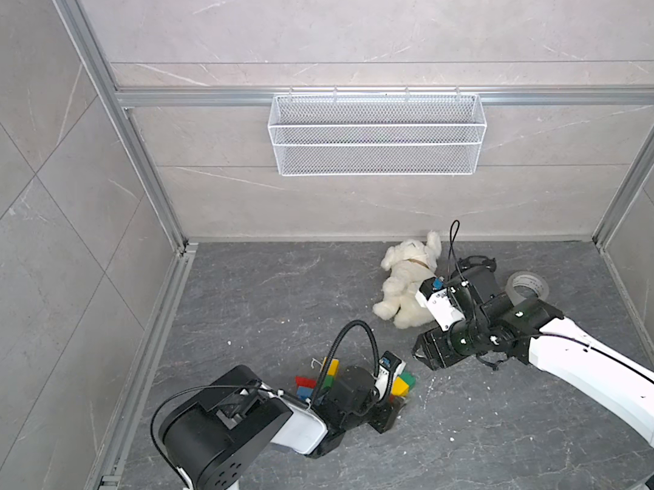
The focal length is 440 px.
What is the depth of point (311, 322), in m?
1.065
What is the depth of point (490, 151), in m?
1.051
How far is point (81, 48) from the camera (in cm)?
84.2
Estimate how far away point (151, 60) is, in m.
0.894
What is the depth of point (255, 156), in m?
1.057
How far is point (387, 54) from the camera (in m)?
0.881
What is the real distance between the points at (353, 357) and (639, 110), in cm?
84.1
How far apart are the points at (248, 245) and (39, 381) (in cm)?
58.6
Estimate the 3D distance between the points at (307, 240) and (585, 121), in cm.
74.7
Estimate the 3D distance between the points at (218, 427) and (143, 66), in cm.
78.0
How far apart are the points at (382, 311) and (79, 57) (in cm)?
79.2
